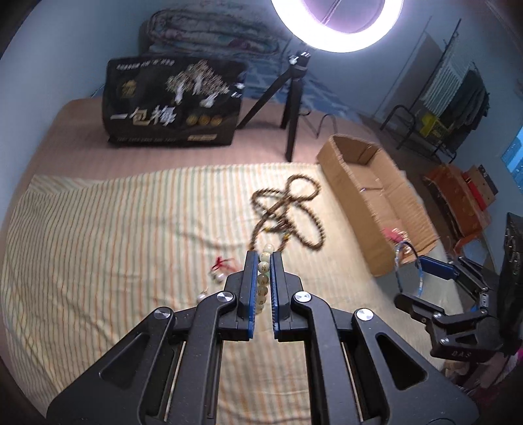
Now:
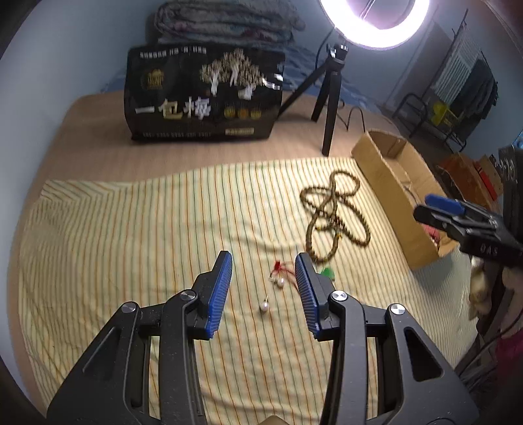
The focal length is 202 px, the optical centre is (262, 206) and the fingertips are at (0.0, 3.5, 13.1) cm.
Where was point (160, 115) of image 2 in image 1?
[130, 121]
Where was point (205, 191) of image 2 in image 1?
[163, 190]
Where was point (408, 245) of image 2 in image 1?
[369, 251]
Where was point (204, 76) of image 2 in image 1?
[170, 86]
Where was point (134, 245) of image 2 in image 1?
[98, 234]
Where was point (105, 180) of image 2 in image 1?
[82, 177]
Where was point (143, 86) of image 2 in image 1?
[118, 94]
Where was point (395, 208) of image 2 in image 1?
[355, 213]
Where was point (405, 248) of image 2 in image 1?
[366, 254]
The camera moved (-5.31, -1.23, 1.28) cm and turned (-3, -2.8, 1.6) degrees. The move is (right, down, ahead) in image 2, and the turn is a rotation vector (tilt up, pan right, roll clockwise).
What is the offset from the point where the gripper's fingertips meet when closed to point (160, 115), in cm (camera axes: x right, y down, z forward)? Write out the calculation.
In image 1: (130, 121)
Lens distortion: too large to triangulate
Estimated depth ≈ 23.7 cm
Right of the camera ≈ -14.4 cm
Down from the camera ≈ -12.8 cm
From the fingertips = (right, down, depth) - fingertips = (-14.4, -12.8, 23.7) - (0.0, 3.5, 13.1) = (-14.4, -16.3, 10.6) cm
Would closing now pinch that exact spot? no
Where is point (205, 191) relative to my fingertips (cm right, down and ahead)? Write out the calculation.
In image 1: (163, 190)
Lens distortion: too large to triangulate
Estimated depth ≈ 24.3 cm
Right of the camera ≈ -7.0 cm
Down from the camera ≈ -1.9 cm
From the fingertips = (right, down, depth) - fingertips = (-7.0, -1.9, 24.3) - (0.0, 3.5, 13.1) = (-7.0, -5.4, 11.2) cm
Would closing now pinch that exact spot? no
